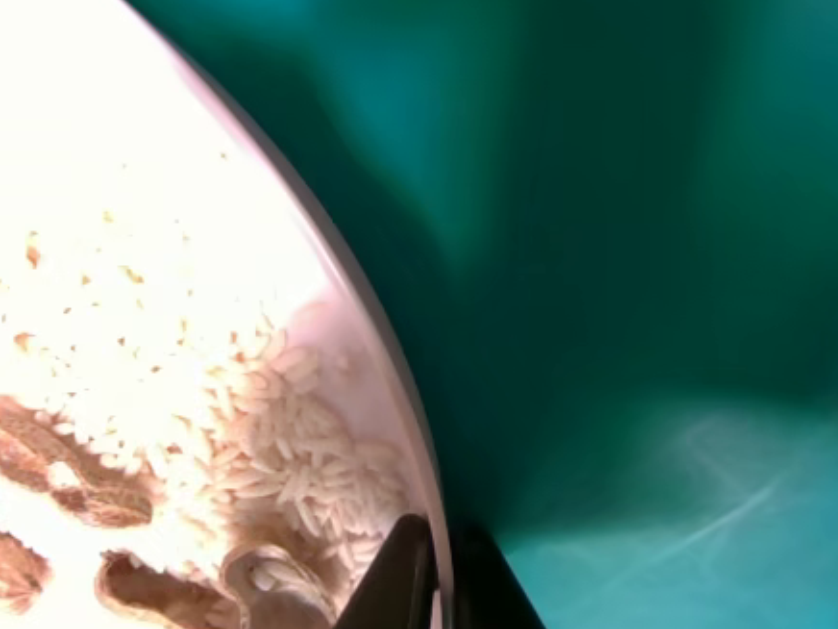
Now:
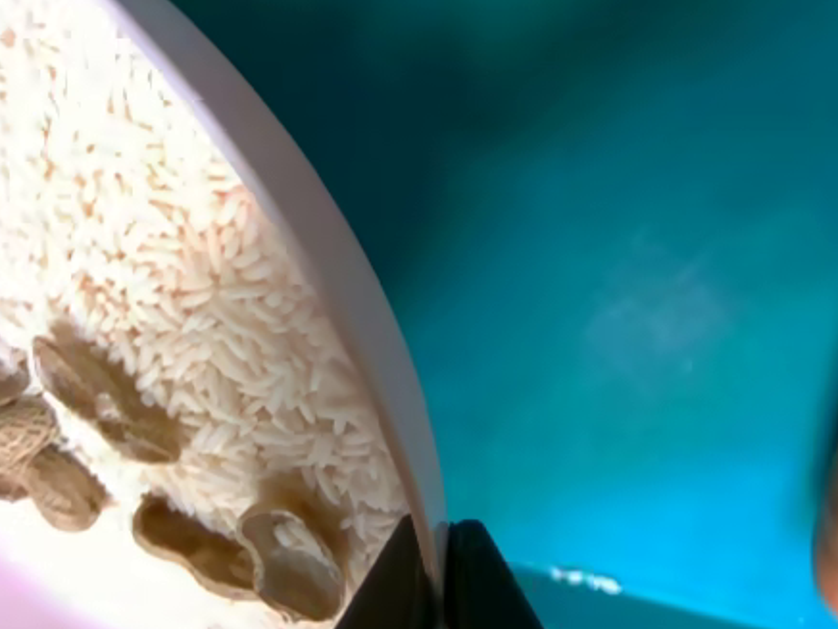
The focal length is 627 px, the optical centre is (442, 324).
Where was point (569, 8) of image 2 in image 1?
[409, 283]
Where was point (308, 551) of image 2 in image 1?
moved
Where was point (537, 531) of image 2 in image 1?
out of view
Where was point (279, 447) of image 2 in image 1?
moved
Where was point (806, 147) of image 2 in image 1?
[747, 441]
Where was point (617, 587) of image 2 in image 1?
out of view
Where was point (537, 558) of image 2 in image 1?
out of view
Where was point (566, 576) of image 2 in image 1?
out of view
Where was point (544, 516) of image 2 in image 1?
out of view
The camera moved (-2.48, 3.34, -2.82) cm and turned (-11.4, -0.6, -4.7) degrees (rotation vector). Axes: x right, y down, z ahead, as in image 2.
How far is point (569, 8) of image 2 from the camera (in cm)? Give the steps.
In image 1: (409, 283)
Lens distortion: small
Corrected for the turn = (409, 283) rotated by (11.4, 0.6, 4.7) degrees = (423, 152)
Parallax in x = 423 - 569 = -146 px
Pixels from centre = 423 - 442 = -19 px
Depth = (focal length × move right - pixels from centre × move ahead) / parallax = (627 × (-2.48) - (-19) × (-2.82)) / (-146) = (-1554.96 - 53.58) / (-146) = -1608.54 / (-146) = 11.0 cm
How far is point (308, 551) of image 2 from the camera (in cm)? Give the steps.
In image 1: it moved, so can't triangulate
Depth by eye ≈ 12.2 cm
